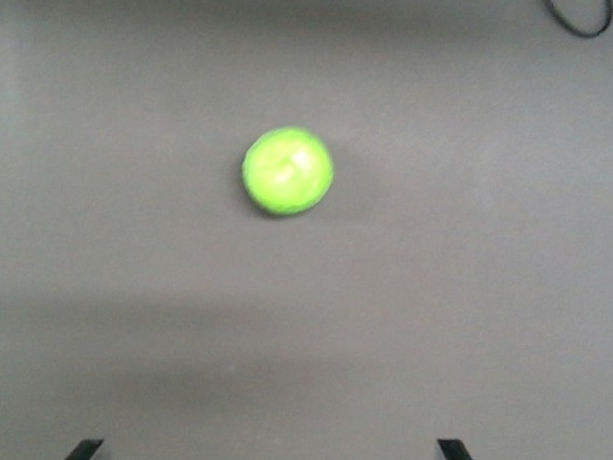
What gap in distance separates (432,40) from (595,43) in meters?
0.144

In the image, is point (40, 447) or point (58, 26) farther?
point (40, 447)

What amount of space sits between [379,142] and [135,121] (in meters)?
0.217

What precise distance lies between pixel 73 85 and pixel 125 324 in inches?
8.62

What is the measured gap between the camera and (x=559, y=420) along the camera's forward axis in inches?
20.91

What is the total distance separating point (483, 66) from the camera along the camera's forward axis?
0.492 m

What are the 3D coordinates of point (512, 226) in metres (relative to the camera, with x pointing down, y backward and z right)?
(-0.003, -0.508, 0.190)

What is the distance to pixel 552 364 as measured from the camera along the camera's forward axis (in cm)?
52.4

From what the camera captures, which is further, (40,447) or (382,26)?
(40,447)

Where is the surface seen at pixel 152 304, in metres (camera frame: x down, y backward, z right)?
(0.070, -0.507, -0.144)

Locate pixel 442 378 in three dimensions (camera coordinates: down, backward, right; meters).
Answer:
(0.143, -0.523, 0.130)

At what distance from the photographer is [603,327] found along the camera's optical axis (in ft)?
1.712

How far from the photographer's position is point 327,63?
488 millimetres

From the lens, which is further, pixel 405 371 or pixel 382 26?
pixel 405 371

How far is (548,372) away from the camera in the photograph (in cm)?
52.5

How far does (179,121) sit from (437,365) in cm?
33.0

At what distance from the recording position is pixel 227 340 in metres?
0.513

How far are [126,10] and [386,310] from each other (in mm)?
351

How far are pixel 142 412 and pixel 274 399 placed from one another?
12.9cm

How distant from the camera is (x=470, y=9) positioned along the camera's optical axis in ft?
1.598

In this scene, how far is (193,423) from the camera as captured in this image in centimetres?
52.1
